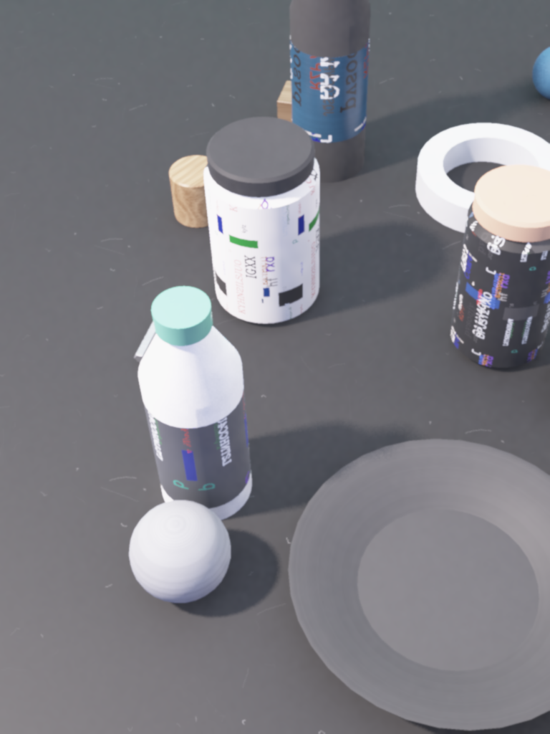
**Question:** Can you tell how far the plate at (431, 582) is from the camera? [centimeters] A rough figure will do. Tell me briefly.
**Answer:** 56 cm, roughly.

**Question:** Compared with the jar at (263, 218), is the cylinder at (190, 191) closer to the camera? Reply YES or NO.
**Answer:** NO

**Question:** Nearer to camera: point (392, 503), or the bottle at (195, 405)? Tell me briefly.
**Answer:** The bottle at (195, 405), it seems.

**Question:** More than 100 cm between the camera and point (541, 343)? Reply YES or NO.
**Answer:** NO

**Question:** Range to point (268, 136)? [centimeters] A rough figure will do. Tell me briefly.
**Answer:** Roughly 64 cm.

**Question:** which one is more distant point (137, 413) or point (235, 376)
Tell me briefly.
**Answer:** Probably point (137, 413).

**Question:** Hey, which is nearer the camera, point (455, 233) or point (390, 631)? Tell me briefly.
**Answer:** Should be point (390, 631).

